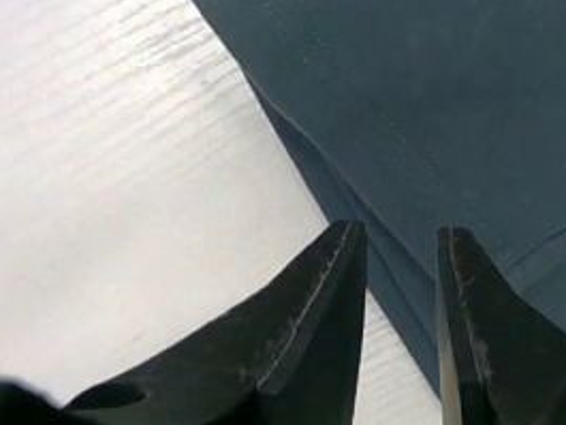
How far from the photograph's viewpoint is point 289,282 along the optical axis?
4.52 inches

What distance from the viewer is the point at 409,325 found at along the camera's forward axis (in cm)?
25.2

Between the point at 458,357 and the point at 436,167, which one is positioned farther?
the point at 436,167

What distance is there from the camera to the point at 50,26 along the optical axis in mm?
245

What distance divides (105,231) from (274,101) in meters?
0.06

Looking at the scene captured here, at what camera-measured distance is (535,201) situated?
237 mm

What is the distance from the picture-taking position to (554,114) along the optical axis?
0.23m

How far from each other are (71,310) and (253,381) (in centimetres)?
19.3

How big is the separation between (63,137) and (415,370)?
12.5 cm

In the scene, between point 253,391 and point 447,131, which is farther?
point 447,131

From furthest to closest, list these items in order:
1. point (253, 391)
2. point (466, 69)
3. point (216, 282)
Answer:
point (216, 282), point (466, 69), point (253, 391)

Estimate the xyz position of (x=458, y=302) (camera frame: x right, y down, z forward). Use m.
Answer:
(0.022, 0.011, 0.103)

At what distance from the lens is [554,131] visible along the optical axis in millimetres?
231

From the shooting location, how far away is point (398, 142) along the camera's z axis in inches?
9.33

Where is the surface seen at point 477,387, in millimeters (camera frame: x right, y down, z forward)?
(18, 16, 77)

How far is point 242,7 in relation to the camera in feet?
0.77

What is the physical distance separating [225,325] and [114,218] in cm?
16.3

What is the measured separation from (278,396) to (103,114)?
18.6 centimetres

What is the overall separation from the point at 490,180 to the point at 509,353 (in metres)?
0.16

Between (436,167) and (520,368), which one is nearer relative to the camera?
(520,368)

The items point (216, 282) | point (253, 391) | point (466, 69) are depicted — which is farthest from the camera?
point (216, 282)

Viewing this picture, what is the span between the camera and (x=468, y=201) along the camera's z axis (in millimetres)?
238

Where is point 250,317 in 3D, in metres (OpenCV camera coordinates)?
(-0.003, 0.012, 0.103)
